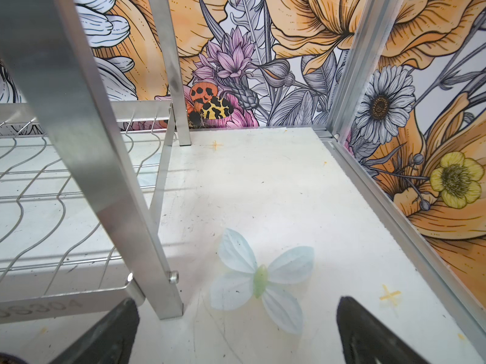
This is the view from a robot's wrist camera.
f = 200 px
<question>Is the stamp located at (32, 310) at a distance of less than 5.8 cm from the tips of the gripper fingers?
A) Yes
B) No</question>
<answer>B)</answer>
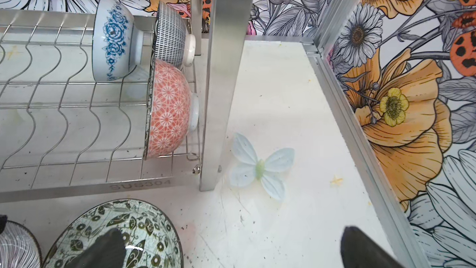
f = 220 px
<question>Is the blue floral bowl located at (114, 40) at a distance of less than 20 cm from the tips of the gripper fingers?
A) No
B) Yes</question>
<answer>A)</answer>
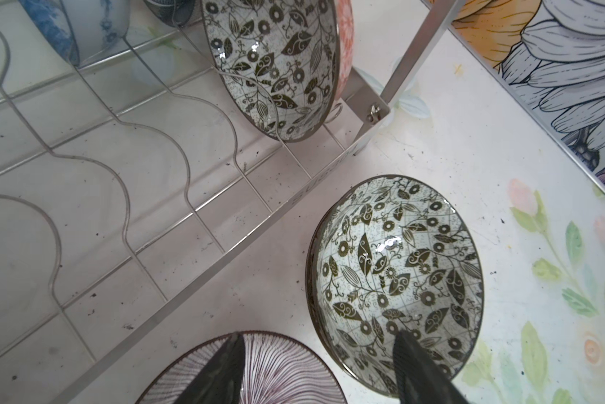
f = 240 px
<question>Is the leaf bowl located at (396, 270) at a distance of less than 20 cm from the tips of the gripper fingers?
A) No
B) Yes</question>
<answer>B)</answer>
